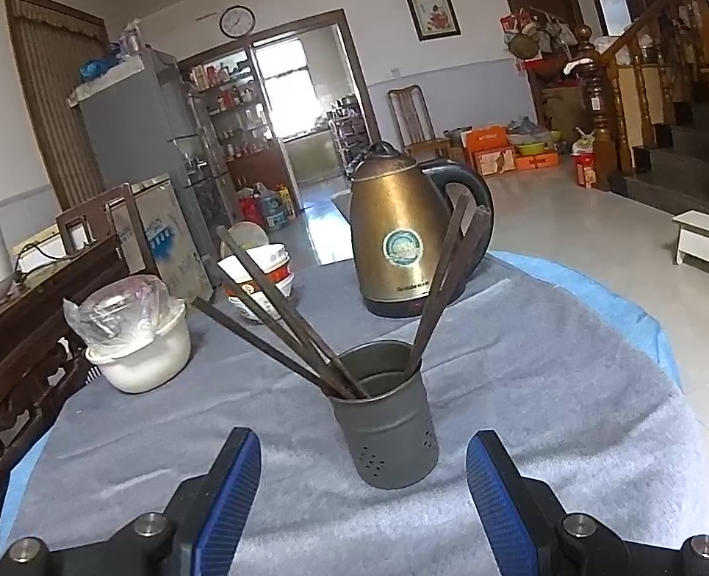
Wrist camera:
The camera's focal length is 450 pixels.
(1) Is the spot at x=151, y=280 less than 0.3 m from the camera?
[A] Yes
[B] No
Solution: B
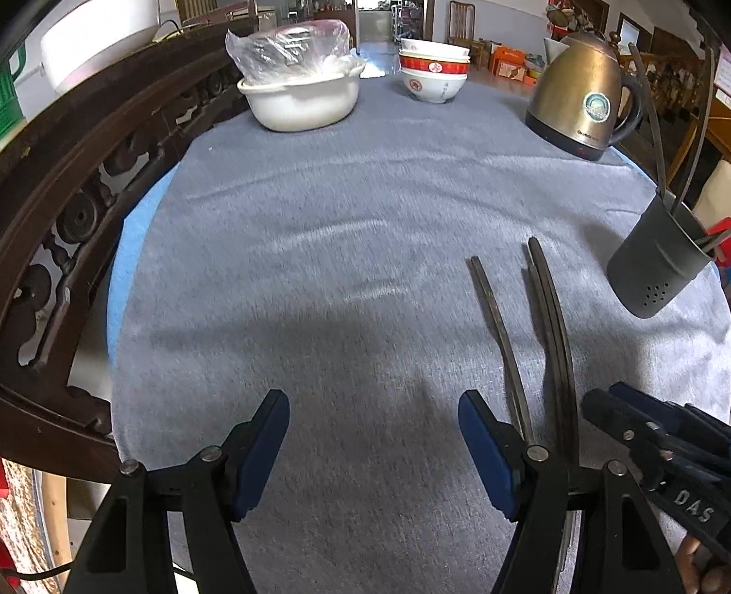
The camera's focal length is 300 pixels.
(2) Is the spot at x=354, y=466 less than 0.11 m from the camera?
[A] No
[B] Yes
Solution: A
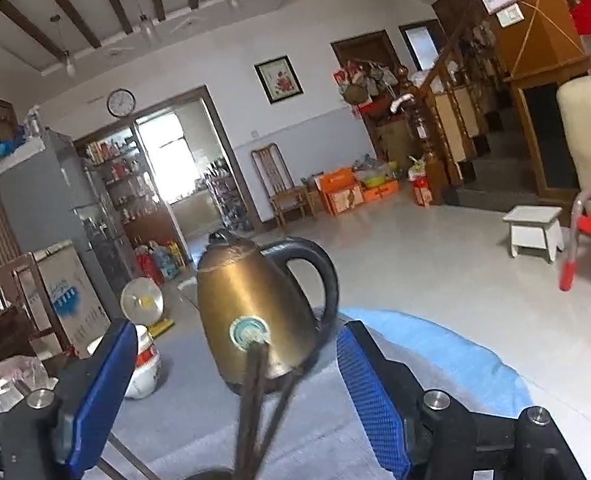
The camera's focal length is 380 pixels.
(3) Is the spot at x=151, y=458 less than 0.6 m from the camera?
[A] Yes
[B] No
Solution: A
